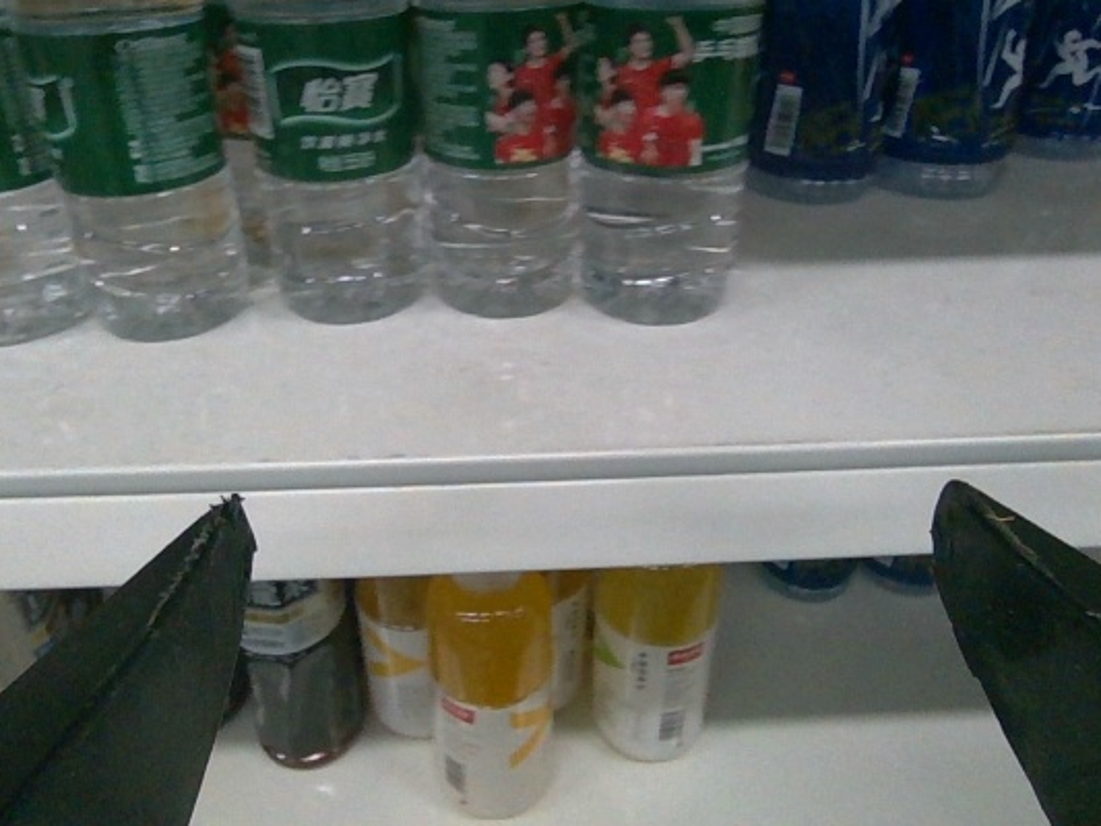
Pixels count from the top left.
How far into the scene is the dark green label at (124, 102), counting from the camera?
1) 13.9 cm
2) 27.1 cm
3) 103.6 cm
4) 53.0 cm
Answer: 2
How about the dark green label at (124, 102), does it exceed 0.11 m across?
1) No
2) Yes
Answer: 1
